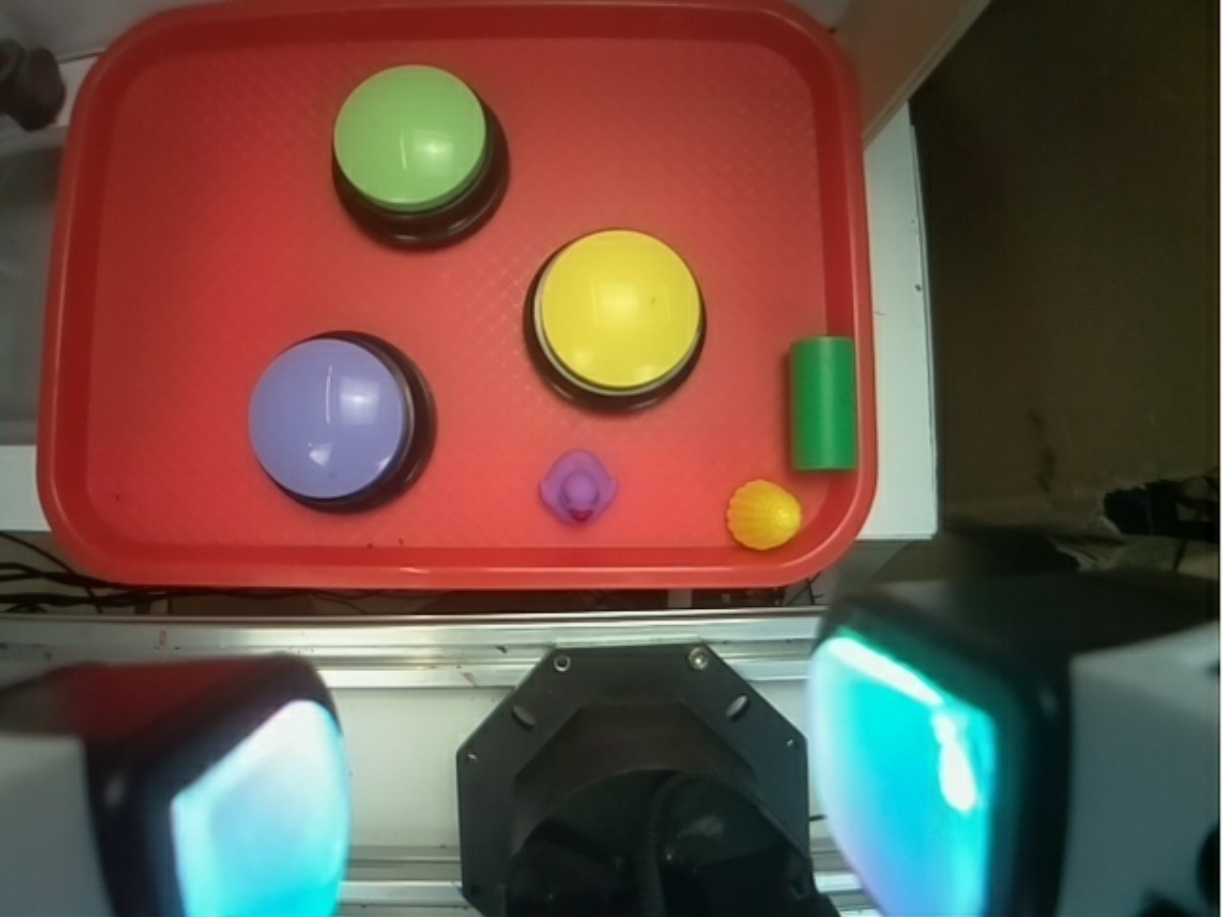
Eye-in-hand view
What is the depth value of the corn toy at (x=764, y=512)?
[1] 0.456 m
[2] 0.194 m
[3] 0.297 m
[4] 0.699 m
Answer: 3
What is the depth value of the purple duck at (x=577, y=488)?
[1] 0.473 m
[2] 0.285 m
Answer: 2
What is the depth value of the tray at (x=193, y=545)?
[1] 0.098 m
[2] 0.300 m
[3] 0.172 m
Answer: 2
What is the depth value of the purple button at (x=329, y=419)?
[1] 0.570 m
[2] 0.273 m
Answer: 2
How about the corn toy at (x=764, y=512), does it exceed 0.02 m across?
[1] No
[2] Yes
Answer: 2
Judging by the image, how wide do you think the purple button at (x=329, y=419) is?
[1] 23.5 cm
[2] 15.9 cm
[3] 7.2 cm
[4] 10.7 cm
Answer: 3
